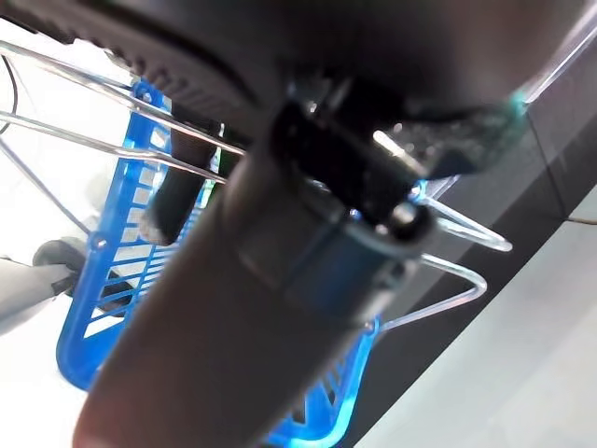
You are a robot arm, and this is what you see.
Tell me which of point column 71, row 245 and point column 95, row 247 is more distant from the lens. point column 71, row 245
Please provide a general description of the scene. A large, blurry black cylindrical part fills the middle of the view, close to the camera. Behind it are a bright blue plastic container with slotted sides and several shiny metal wires or rods. The surroundings include a dark panel and pale, brightly lit surfaces.
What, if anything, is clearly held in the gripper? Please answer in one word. Nothing
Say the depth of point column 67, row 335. approx. 232 millimeters
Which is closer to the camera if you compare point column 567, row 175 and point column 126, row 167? point column 126, row 167
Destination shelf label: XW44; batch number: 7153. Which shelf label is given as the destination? Shelf label XW44
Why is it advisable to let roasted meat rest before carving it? Resting allows the juices to redistribute, so that less liquid is lost when the meat is cut.
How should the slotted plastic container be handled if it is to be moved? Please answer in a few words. Grip its rim gently and keep it level.
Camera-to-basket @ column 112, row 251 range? approx. 222 millimeters
